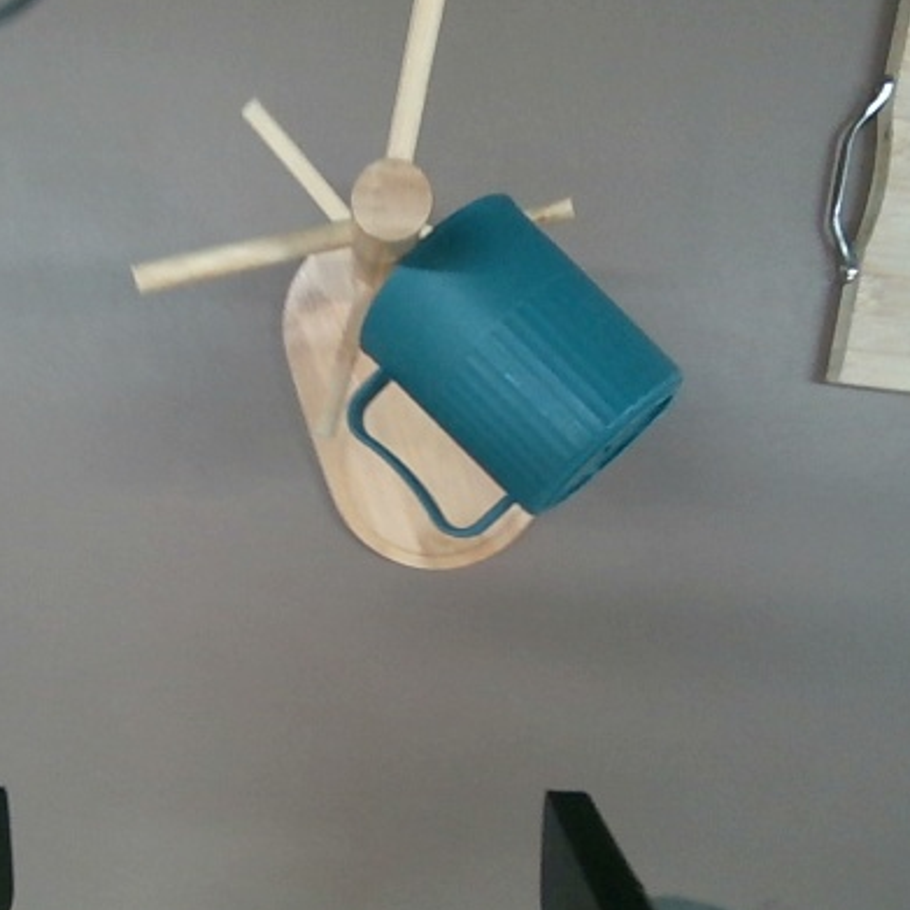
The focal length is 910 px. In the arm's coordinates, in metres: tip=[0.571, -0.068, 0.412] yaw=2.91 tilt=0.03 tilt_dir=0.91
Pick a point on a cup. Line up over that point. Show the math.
Cup: pixel (524, 354)
Where the gripper would land: (325, 526)
Gap right in the image ~ 0.073 m
Gap up in the image ~ 0.093 m
Image right, in the arm's axes = (cos(yaw), sin(yaw)) = (cos(2.91), sin(2.91)) = (-0.973, 0.230)
Image up, in the arm's axes = (-sin(yaw), cos(yaw)) = (-0.230, -0.973)
Move = gap right * image right + gap up * image up = 0.073 * (-0.973, 0.230) + 0.093 * (-0.230, -0.973) = (-0.092, -0.074) m
New position = tip + move = (0.571, -0.068) + (-0.092, -0.074) = (0.479, -0.142) m
Length of the move = sqrt((-0.092)**2 + (-0.074)**2) = 0.118 m
Lined up before the move (within 0.02 m)? 0.118 >= 0.02, so no
